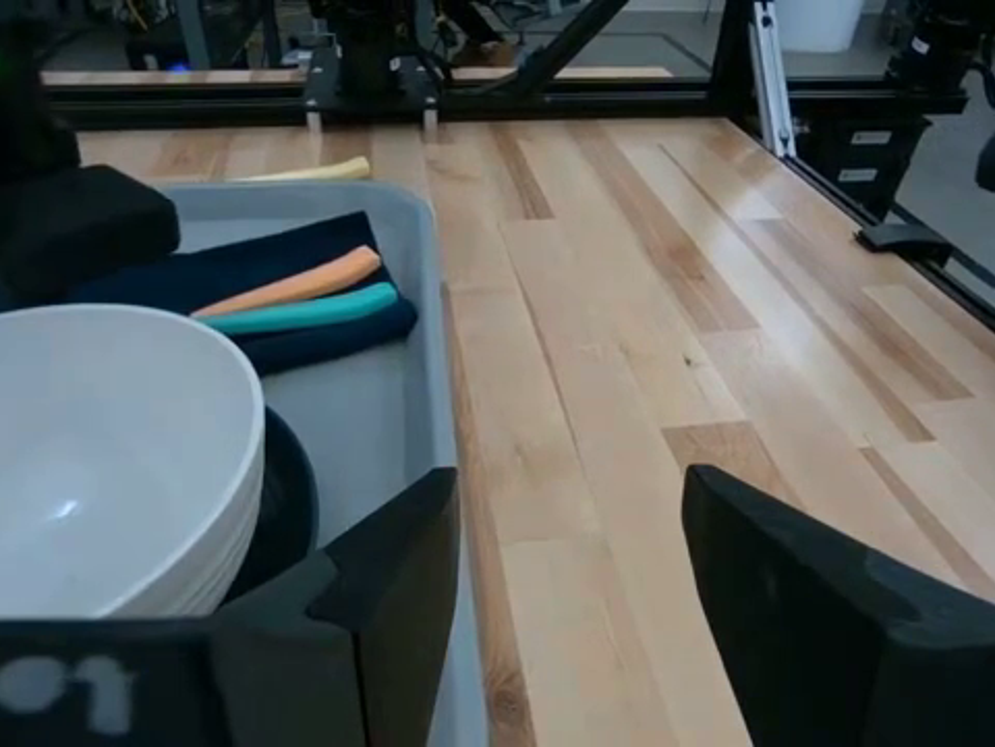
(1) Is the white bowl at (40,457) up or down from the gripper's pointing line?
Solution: You'd move down.
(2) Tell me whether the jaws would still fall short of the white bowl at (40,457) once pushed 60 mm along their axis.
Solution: Yep.
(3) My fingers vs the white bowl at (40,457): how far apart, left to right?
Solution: Should be 18.3 cm left.
